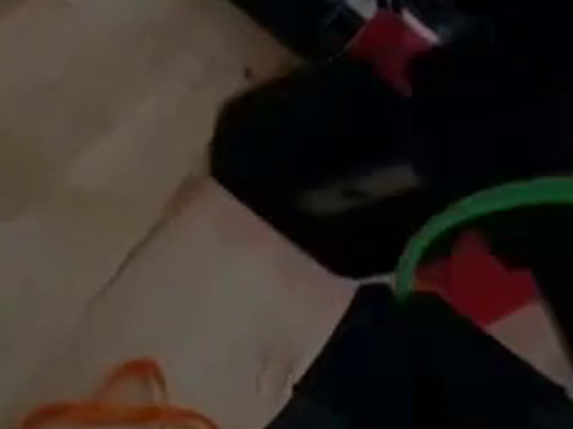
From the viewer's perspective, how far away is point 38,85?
0.397 m

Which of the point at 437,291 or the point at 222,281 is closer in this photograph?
the point at 222,281

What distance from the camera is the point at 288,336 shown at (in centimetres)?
38.8

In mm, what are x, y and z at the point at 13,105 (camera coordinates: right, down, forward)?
(-126, -51, 381)

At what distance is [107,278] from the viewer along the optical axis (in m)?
0.351

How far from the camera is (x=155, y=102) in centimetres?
43.8

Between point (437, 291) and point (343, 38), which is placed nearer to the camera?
point (437, 291)

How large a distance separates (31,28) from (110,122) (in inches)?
2.62

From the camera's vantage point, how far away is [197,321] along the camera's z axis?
36.4cm

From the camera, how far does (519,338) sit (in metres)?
0.494

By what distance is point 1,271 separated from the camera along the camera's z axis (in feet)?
1.062

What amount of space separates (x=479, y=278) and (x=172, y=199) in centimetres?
18.3

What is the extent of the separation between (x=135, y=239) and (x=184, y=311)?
0.041 m

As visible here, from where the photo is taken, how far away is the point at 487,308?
1.549 ft

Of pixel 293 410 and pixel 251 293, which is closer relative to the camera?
pixel 293 410

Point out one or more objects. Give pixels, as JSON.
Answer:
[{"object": "green band", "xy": [556, 194]}]

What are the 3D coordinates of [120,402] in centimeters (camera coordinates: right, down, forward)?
(-6.4, 7.3, 31.8)
